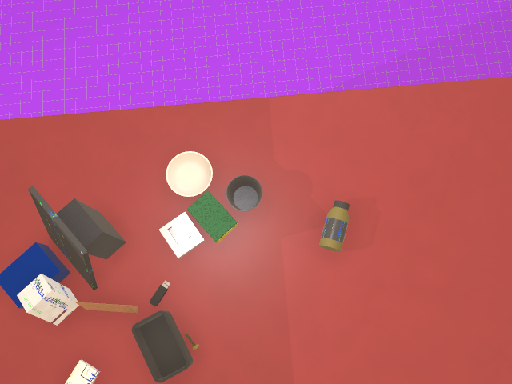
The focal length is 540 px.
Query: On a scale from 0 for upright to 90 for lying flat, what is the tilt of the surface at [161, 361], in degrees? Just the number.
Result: 89
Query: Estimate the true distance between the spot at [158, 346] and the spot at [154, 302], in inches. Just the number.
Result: 3.3
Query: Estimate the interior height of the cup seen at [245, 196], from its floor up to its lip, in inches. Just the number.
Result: 1.9
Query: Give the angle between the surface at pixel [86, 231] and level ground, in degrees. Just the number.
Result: 0
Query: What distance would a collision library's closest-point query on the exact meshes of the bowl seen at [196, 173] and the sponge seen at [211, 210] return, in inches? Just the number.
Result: 0.3
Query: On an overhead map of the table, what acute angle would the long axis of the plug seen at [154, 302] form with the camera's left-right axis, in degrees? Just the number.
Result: 57
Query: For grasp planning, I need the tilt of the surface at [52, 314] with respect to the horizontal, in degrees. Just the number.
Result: 68
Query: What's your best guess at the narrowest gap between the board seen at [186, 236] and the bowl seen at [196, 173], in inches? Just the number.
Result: 1.2
